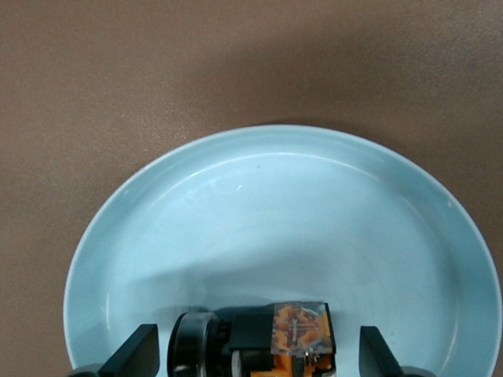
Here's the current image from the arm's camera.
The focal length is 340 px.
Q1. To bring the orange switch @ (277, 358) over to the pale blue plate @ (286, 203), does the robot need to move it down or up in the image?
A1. Up.

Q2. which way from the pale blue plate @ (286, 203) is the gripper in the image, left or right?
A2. Left.

